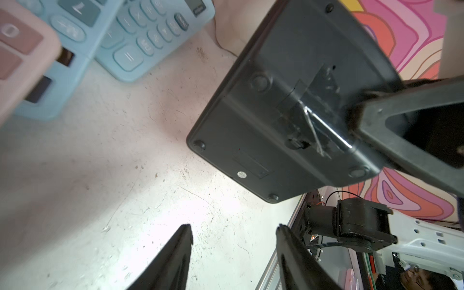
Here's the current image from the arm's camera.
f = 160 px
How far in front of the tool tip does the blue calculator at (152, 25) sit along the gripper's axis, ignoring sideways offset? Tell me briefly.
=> About 138 mm, forward only.
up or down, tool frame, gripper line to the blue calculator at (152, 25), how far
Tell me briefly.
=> 113 mm up relative to the gripper axis.
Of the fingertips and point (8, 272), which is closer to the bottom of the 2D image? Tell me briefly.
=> Point (8, 272) is nearer the bottom of the 2D image than the fingertips.
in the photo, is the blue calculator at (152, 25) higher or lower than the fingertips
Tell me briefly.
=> The blue calculator at (152, 25) is higher in the photo.
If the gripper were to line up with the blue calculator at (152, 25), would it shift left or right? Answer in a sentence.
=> That's left.
